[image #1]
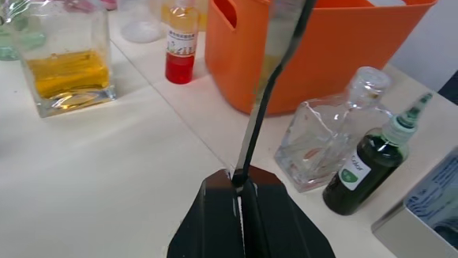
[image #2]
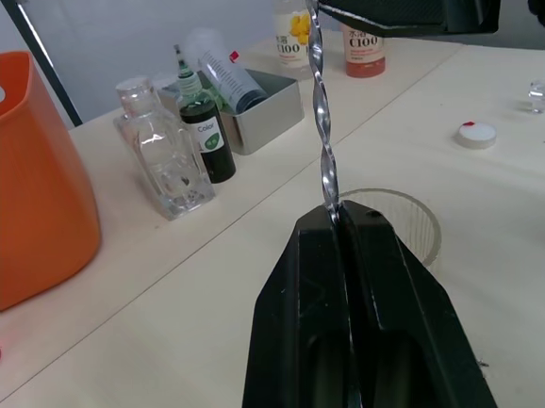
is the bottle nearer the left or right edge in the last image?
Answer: left
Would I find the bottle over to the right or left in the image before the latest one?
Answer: right
